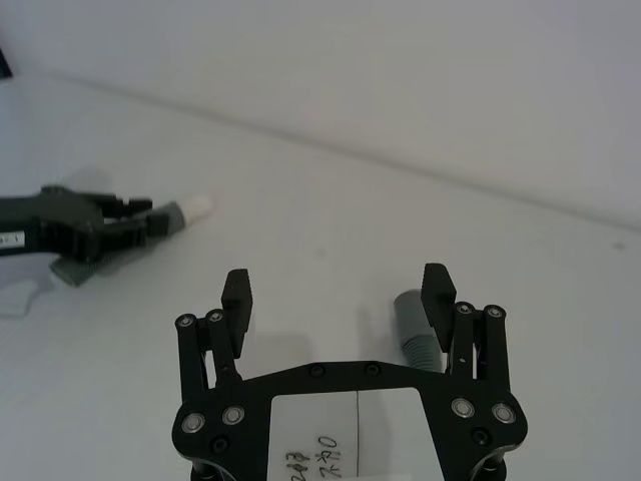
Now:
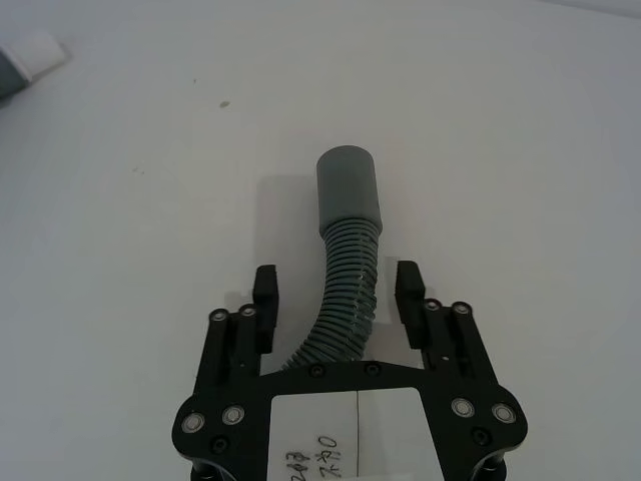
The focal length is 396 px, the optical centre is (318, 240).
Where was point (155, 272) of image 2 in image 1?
[274, 372]
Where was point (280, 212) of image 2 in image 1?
[363, 338]
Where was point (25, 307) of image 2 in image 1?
[177, 389]
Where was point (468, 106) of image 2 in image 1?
[487, 276]
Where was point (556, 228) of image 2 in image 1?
[558, 365]
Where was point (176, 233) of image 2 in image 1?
[288, 346]
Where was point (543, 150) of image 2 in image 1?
[542, 310]
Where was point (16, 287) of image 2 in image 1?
[170, 374]
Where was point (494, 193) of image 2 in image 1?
[511, 337]
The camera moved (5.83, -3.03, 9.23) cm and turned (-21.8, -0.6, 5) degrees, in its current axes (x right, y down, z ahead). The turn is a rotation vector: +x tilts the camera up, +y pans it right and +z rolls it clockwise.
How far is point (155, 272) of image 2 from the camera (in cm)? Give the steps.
Same point in image 1: (274, 372)
Lens distortion: small
With the camera's turn undone = (274, 372) rotated by (21.8, 0.6, -5) degrees = (285, 220)
Parallax in x = 285 - 155 = 130 px
Pixels from centre = 285 - 318 = -33 px
Depth = (focal length * move right - pixels from centre * move ahead) / parallax = (396 * 5.83 - (-33) * 9.23) / 130 = (2308.68 - (-304.59)) / 130 = 2613.27 / 130 = 20.1 cm
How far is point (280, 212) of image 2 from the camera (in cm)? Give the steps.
Same point in image 1: (363, 338)
Lens distortion: small
With the camera's turn undone = (363, 338) rotated by (21.8, 0.6, -5) degrees = (368, 181)
Parallax in x = 368 - 280 = 88 px
Pixels from centre = 368 - 318 = 50 px
Depth = (focal length * move right - pixels from centre * move ahead) / parallax = (396 * 5.83 - 50 * 9.23) / 88 = (2308.68 - 461.5) / 88 = 1847.18 / 88 = 21.0 cm
